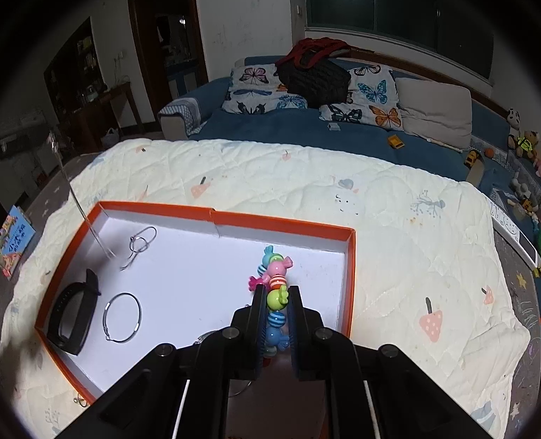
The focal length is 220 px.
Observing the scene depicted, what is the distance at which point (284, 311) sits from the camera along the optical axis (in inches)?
4.37

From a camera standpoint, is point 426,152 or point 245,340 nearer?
point 245,340

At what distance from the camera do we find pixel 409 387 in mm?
40

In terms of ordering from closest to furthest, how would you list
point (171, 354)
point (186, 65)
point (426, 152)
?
point (171, 354), point (426, 152), point (186, 65)

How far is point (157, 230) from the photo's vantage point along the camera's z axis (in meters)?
0.179

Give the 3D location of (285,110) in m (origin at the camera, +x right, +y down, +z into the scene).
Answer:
(0.077, -0.594, 1.068)

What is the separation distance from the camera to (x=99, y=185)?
247 mm

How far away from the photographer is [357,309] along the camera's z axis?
123mm

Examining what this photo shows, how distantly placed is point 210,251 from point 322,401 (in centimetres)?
12.8

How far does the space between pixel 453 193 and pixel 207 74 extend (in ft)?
5.516

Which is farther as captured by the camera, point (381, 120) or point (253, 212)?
point (381, 120)

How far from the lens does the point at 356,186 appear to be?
7.90 inches

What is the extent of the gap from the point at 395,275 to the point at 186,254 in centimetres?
15.8

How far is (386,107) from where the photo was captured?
0.933 m

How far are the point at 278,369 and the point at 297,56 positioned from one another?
52.17 inches

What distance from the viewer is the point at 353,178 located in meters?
0.209

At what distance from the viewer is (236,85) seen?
113.9 centimetres

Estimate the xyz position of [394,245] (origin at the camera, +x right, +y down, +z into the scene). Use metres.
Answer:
(0.099, 0.019, 0.153)

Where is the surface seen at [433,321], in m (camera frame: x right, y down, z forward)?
(0.113, 0.068, 0.106)

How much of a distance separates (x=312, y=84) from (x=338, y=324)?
118.9cm

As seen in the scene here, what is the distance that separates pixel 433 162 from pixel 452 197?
2.581 ft

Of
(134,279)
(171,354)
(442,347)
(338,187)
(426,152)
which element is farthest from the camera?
(426,152)

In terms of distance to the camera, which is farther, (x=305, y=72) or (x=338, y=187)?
(x=305, y=72)
